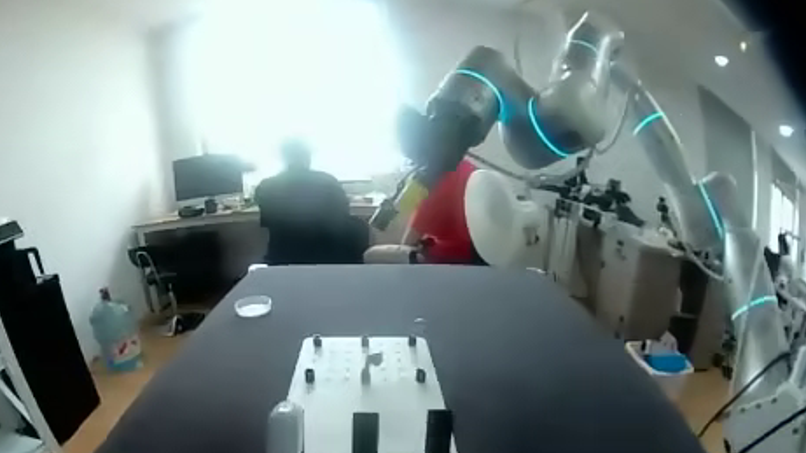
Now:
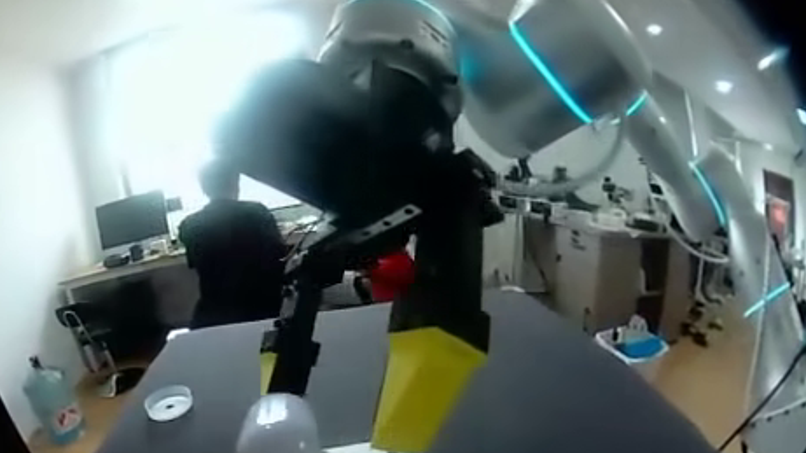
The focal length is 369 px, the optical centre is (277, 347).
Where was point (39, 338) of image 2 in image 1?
[108, 275]
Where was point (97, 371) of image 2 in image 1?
[157, 312]
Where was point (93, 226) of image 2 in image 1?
[169, 178]
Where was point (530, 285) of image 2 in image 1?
[576, 290]
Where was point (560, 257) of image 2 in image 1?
[604, 265]
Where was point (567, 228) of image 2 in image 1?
[613, 237]
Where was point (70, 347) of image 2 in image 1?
[136, 287]
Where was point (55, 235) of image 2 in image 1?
[131, 182]
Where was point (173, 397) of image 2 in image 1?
[257, 304]
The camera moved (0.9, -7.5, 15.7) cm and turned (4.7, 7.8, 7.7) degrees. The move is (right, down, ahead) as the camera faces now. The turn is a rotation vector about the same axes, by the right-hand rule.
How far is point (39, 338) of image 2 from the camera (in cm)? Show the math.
In image 1: (108, 275)
Lens distortion: too large to triangulate
Depth by eye ≈ 195.1 cm
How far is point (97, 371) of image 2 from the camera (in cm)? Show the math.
In image 1: (157, 312)
Lens distortion: too large to triangulate
Depth by eye ≈ 245.6 cm
